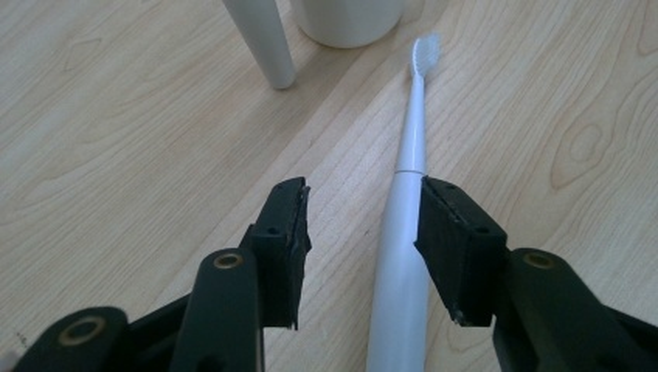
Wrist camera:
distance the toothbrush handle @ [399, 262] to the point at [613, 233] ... 11.0 centimeters
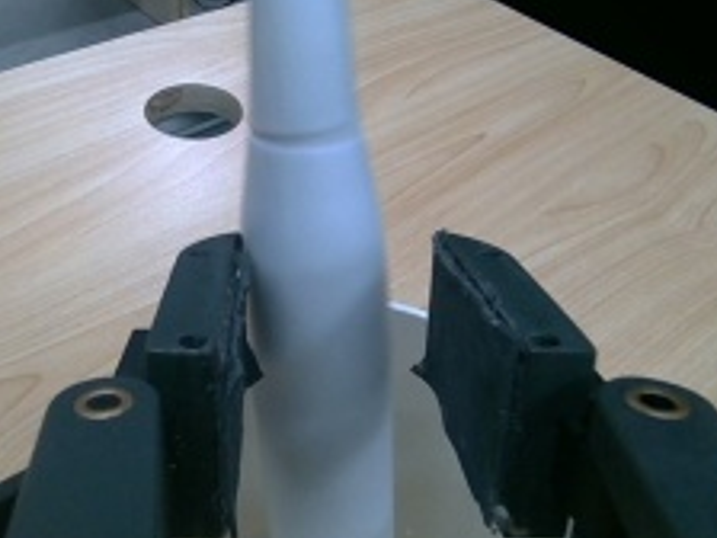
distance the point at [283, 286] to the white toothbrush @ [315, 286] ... 0.4 centimeters
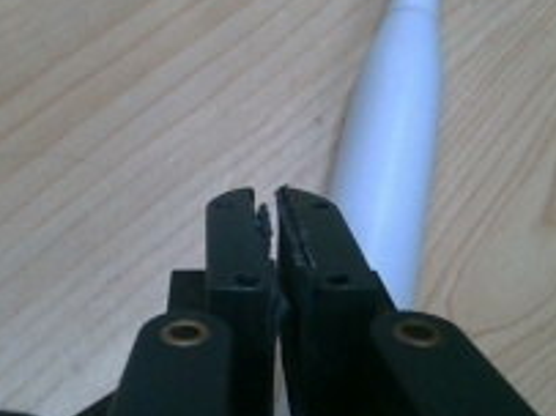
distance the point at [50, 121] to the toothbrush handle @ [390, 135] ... 9.4 centimeters
